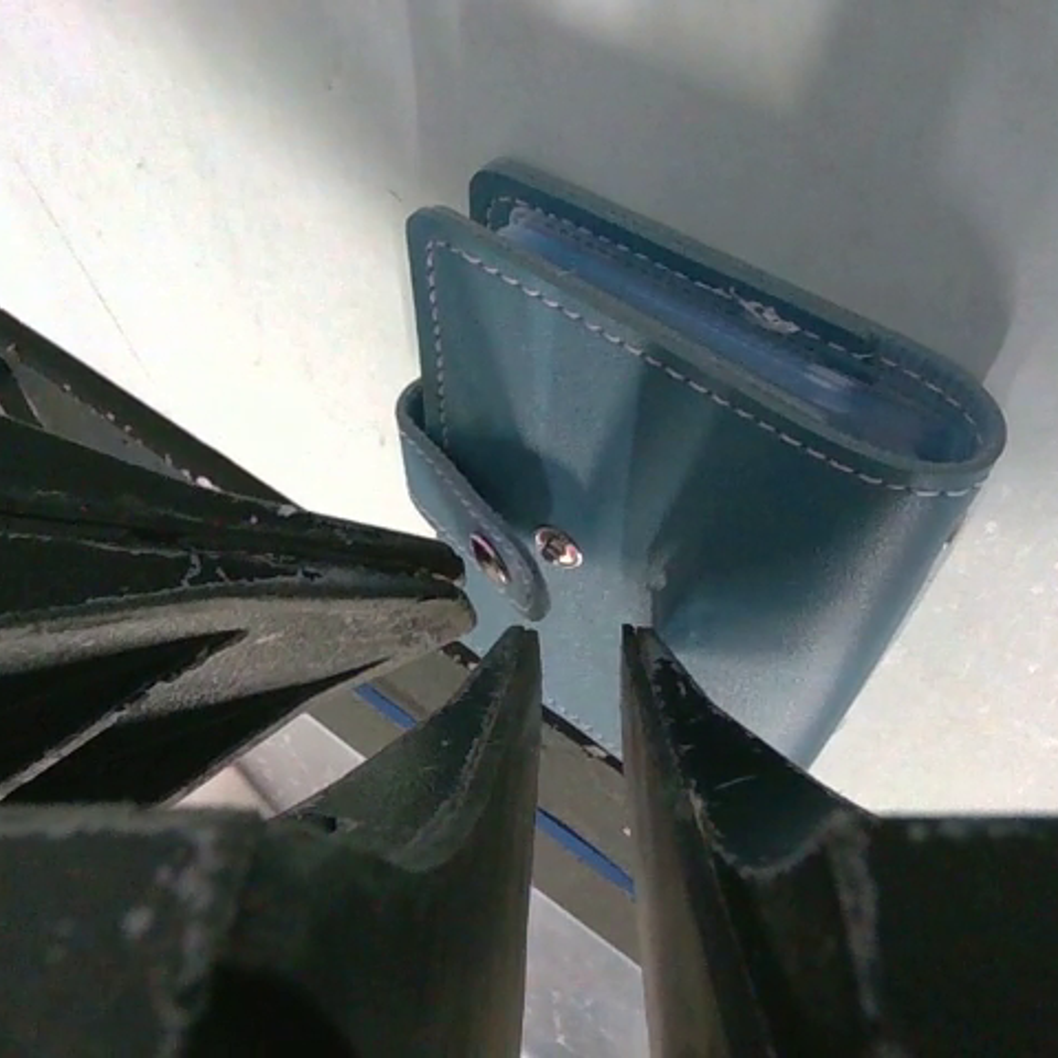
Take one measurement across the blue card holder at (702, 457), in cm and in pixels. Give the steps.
True span ≈ 8.0 cm
Edge pixels: (414, 385), (906, 613)
Apparent span = √((906 − 414)² + (613 − 385)²) = 542 px
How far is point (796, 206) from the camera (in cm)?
10.5
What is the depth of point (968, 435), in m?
0.103
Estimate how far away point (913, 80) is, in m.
0.089
